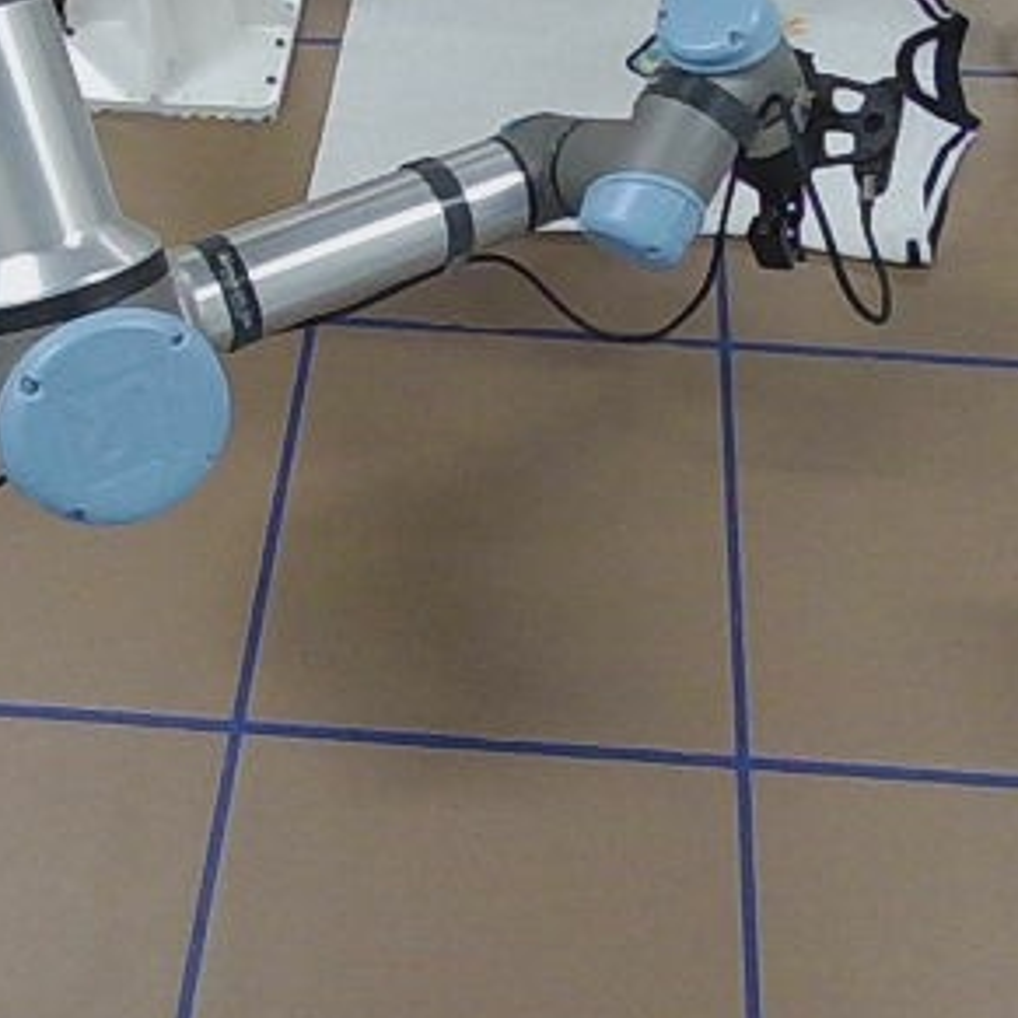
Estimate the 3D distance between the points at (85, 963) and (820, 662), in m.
0.60
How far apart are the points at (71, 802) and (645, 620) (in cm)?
47.5
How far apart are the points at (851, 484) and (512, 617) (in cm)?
33.0
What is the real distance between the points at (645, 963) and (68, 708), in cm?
48.5
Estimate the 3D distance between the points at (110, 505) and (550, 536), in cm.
53.2
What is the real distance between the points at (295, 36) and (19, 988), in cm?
99.1
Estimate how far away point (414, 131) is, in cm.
141.7
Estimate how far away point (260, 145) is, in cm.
138.9
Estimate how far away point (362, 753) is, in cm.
100.9
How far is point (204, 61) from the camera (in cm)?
144.2
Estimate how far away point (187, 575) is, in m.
1.10
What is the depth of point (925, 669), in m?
1.05
